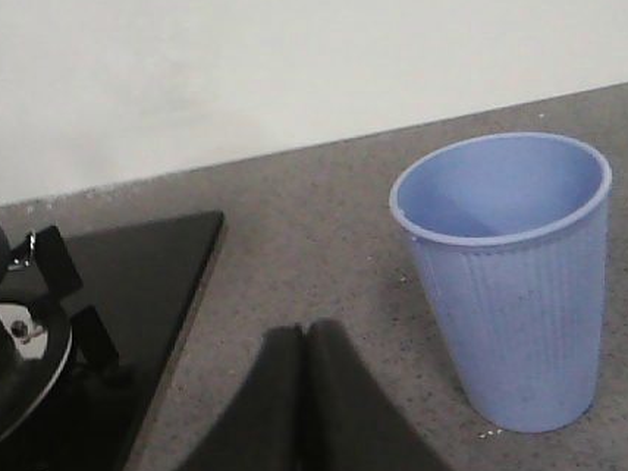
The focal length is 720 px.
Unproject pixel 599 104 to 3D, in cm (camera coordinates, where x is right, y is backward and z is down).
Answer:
(21.3, -54.0, -9.8)

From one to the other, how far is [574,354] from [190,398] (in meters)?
0.19

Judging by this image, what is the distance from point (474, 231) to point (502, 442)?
3.47 inches

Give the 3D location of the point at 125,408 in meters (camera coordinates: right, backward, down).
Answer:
(-0.096, -0.377, 0.088)

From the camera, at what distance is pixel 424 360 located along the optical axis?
36.1 cm

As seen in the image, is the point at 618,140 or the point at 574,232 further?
the point at 618,140

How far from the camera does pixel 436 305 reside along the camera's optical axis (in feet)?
0.95

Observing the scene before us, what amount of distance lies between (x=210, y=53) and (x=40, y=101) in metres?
0.16

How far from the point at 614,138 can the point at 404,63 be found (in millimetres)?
165

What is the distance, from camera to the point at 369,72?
0.57 m

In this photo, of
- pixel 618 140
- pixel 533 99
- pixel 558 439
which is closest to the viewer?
pixel 558 439

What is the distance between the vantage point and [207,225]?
516 millimetres

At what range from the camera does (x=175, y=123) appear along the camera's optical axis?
0.61 m

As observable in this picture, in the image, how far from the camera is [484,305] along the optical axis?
266 mm

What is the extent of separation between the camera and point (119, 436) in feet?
1.18

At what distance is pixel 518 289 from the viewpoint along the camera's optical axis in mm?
257

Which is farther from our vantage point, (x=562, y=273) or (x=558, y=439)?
(x=558, y=439)

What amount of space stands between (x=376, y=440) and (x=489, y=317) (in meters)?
0.20

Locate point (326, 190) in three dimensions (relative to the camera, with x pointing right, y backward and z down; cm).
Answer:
(0.9, -53.4, -3.4)

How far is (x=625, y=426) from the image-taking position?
30.2 centimetres

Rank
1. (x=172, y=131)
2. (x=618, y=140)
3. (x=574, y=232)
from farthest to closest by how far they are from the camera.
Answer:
1. (x=172, y=131)
2. (x=618, y=140)
3. (x=574, y=232)

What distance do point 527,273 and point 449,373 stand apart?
111 millimetres
